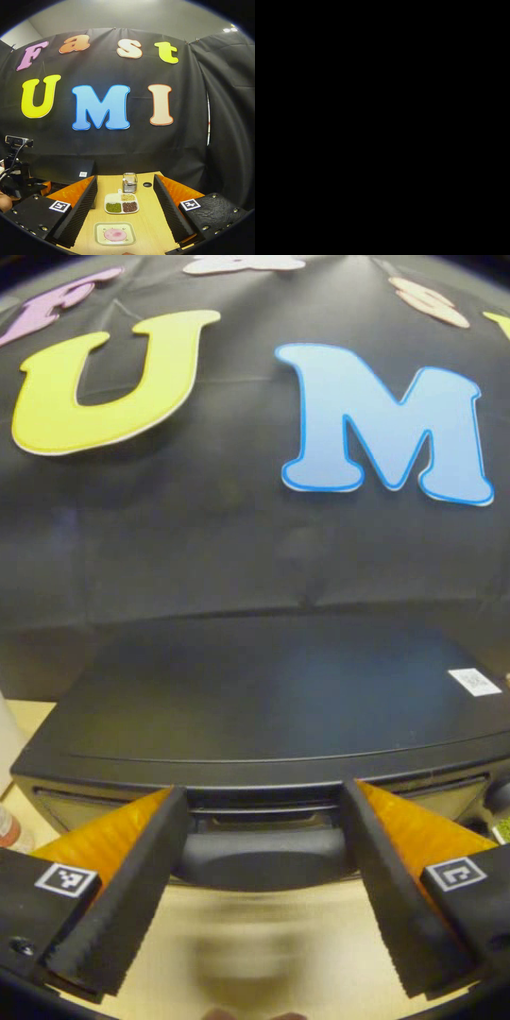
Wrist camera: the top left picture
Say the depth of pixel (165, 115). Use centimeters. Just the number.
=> 73.5
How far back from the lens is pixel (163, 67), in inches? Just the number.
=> 27.4
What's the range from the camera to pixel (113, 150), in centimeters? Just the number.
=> 71.3
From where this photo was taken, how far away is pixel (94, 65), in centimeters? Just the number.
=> 61.2
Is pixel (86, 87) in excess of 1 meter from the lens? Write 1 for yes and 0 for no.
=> 0
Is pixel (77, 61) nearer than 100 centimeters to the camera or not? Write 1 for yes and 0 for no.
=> 1
